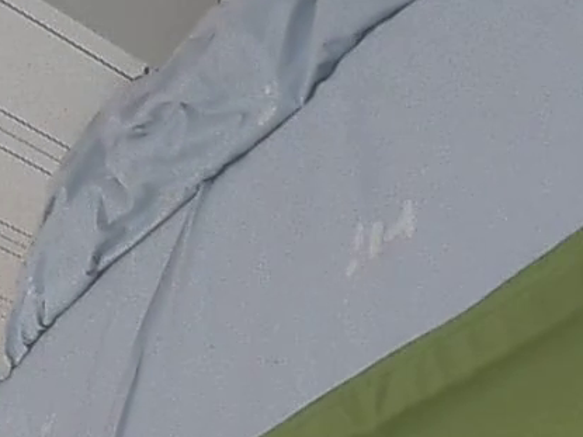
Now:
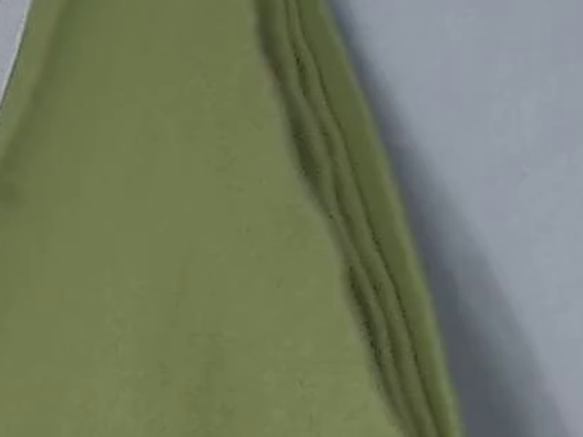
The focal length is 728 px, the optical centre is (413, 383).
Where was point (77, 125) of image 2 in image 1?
[538, 410]
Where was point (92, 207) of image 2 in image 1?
out of view
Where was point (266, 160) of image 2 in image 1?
out of view
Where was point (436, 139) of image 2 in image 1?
out of view
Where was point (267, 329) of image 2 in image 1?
out of view
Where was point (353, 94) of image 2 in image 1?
out of view
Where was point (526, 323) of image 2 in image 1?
out of view
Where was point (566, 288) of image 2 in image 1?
out of view
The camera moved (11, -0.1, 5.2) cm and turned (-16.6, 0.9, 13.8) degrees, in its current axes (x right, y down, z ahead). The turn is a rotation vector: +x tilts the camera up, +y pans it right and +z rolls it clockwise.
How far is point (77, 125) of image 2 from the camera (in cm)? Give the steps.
Same point in image 1: (538, 410)
Lens distortion: too large to triangulate
Estimated depth ≈ 16.3 cm
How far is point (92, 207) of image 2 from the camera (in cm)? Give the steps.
Same point in image 1: out of view, so can't triangulate
Estimated depth ≈ 15.9 cm
